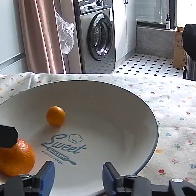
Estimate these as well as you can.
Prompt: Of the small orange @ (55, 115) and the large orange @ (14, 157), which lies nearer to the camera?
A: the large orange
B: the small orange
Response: A: the large orange

